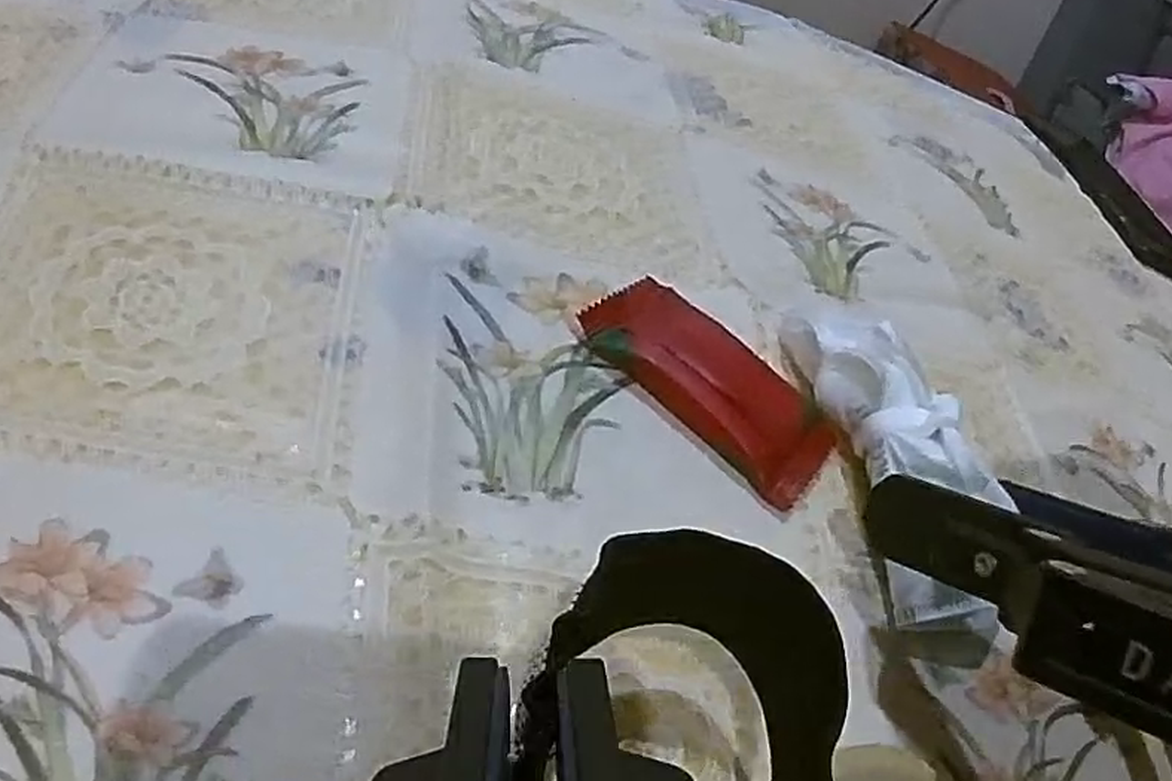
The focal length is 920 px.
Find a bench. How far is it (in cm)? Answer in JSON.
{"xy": [180, 292], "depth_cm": 20.3}
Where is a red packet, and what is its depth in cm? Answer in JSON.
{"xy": [708, 389], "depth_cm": 22.6}
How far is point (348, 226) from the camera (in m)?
0.237
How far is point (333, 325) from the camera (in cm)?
21.2
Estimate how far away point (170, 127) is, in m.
0.245
